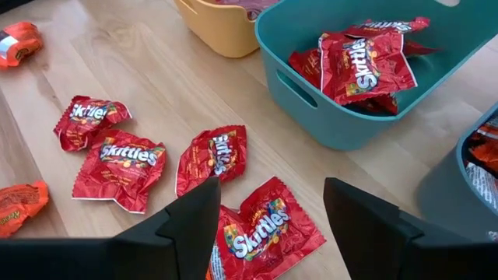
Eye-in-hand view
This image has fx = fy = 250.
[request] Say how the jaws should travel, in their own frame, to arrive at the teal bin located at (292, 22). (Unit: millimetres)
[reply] 32 to the right, 78 up, 181 forward
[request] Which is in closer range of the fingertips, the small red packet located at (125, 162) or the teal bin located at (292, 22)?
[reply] small red packet
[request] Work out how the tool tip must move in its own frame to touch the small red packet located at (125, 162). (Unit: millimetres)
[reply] 124 to the left, 43 down, 111 forward
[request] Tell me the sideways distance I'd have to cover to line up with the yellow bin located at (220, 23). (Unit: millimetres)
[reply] 40 to the left
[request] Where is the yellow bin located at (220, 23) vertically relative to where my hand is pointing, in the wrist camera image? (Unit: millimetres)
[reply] 77 up
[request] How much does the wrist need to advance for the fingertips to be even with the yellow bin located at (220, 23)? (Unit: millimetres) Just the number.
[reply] 181
